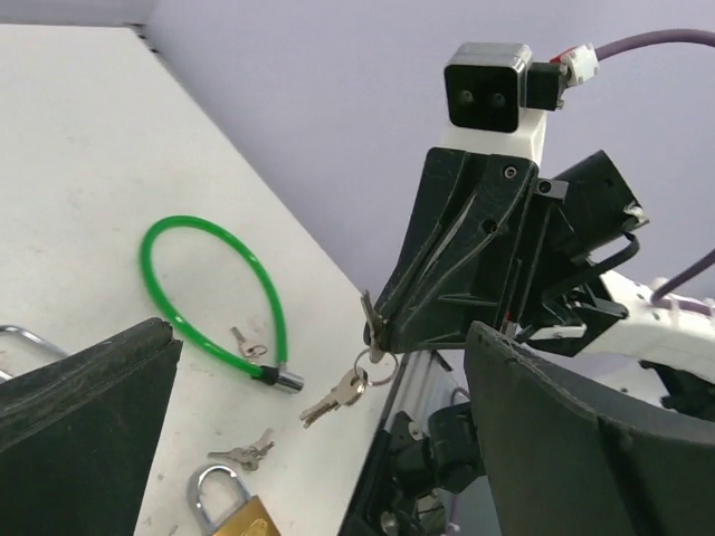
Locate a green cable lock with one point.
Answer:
(209, 290)

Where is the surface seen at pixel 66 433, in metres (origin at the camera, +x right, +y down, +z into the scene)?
(-0.054, 0.031, 0.086)

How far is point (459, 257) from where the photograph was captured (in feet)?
0.762

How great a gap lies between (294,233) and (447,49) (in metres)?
0.359

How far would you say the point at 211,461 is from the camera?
1.506ft

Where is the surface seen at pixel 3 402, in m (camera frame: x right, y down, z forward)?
(-0.060, 0.023, 0.078)

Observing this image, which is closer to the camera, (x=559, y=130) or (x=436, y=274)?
(x=436, y=274)

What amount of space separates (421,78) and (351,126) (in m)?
0.133

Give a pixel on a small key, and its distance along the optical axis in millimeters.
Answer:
(247, 344), 577 millimeters

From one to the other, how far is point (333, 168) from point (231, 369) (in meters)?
0.417

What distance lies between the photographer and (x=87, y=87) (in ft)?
2.009

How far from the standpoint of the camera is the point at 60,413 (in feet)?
0.276

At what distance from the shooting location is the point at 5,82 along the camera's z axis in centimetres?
51.7

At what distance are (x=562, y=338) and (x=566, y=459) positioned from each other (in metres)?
0.303

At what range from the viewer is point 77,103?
584 millimetres

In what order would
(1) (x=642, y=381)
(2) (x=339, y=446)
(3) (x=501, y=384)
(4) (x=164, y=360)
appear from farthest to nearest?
(2) (x=339, y=446) → (1) (x=642, y=381) → (4) (x=164, y=360) → (3) (x=501, y=384)

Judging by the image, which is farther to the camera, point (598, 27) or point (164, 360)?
point (598, 27)

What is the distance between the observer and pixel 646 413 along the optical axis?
80 millimetres

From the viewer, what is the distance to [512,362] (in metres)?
0.109
